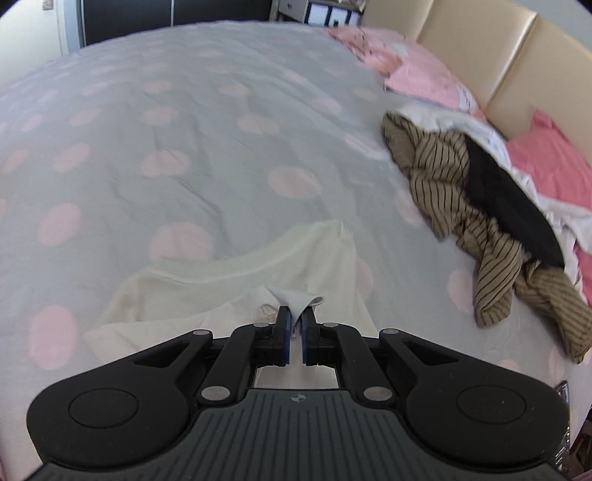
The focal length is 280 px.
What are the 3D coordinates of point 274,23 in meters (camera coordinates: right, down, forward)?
(-0.110, -1.073, 1.000)

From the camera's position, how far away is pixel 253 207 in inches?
13.38

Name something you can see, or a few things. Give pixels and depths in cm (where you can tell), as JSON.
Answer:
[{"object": "cream white garment", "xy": [236, 281], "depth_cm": 27.8}, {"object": "beige headboard", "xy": [491, 47]}]

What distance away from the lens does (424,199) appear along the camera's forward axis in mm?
391

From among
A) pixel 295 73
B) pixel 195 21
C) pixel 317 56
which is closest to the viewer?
pixel 295 73

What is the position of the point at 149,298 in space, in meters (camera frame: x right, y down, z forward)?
(-0.149, 0.051, 0.246)

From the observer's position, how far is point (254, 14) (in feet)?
5.07

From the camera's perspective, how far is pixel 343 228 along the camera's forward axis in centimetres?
34.2

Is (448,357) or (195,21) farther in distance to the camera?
(195,21)

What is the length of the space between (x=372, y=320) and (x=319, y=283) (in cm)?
7.0

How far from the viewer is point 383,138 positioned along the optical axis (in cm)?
49.8

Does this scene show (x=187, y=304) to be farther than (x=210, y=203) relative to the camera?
No

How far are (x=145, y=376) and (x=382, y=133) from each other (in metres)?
0.56

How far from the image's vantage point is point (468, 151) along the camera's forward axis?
1.270ft

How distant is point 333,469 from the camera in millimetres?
38

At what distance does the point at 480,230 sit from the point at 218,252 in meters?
0.37

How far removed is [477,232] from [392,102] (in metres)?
0.46

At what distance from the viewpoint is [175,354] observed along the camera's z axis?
0.269 feet
